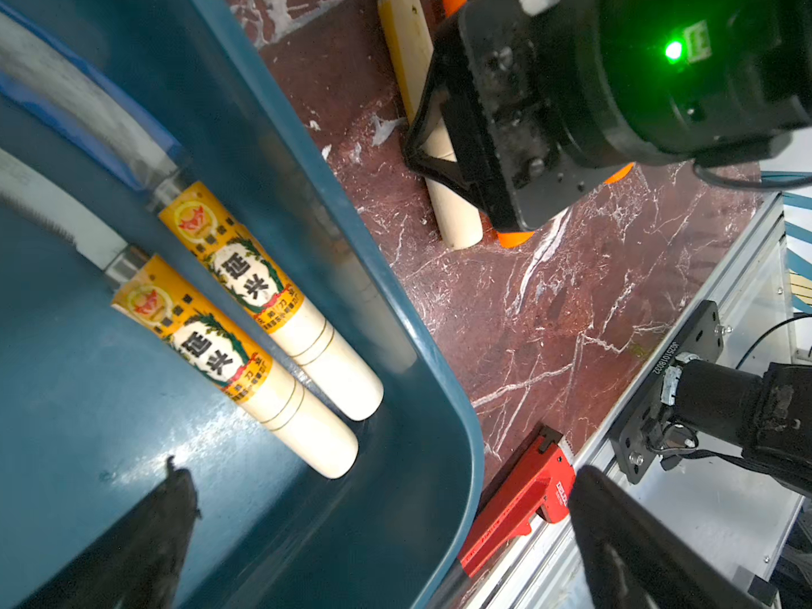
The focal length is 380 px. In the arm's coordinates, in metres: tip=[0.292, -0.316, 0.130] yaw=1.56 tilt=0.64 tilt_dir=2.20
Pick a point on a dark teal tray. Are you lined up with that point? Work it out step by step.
Dark teal tray: at (19, 408)
Going straight down, the gripper lands at: (283, 370)
Offset right in the picture ≈ -0.092 m
Offset up in the picture ≈ -0.002 m
Picture right, in the arm's axes = (cos(yaw), sin(yaw)) = (cos(1.56), sin(1.56)) = (0.011, 1.000)
Picture up, in the arm's axes = (-sin(yaw), cos(yaw)) = (-1.000, 0.011)
Move = offset right * picture right + offset up * picture up = -0.092 * (0.011, 1.000) + (-0.002) * (-1.000, 0.011) = (0.001, -0.092) m
New position = tip + move = (0.292, -0.316) + (0.001, -0.092) = (0.293, -0.408) m
Length of the move = sqrt(0.001^2 + (-0.092)^2) = 0.092 m
Lined up (within 0.02 m)? 0.092 >= 0.02, so no
